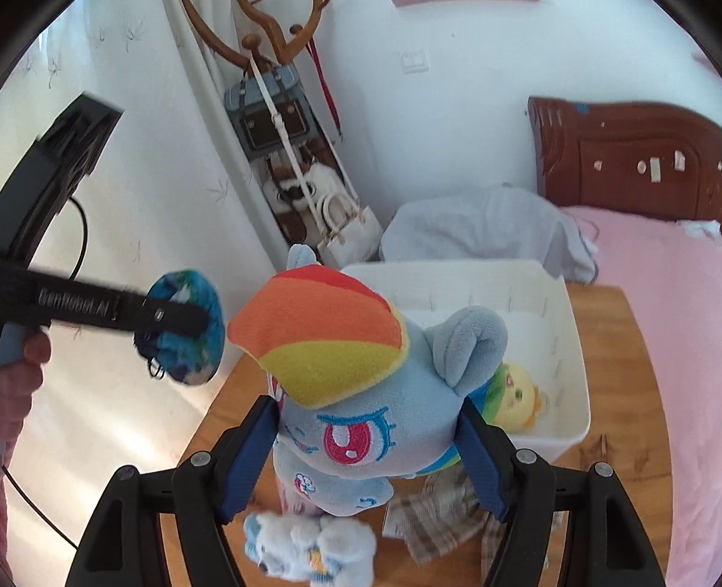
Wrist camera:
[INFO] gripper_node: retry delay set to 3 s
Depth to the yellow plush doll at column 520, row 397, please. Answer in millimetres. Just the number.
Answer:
227
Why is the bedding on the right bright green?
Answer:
The bedding on the right isn't green; it is pink.
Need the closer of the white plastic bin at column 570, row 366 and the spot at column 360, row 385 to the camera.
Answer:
spot at column 360, row 385
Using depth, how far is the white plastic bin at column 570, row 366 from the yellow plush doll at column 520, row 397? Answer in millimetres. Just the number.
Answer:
62
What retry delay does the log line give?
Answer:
The log line gives a retry delay of 3 s.
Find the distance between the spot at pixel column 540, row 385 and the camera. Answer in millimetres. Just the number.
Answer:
271
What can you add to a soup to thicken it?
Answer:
A cornstarch slurry.
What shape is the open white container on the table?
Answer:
It is roughly rectangular, with raised sides.
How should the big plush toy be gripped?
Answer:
Gently but firmly around its soft body.
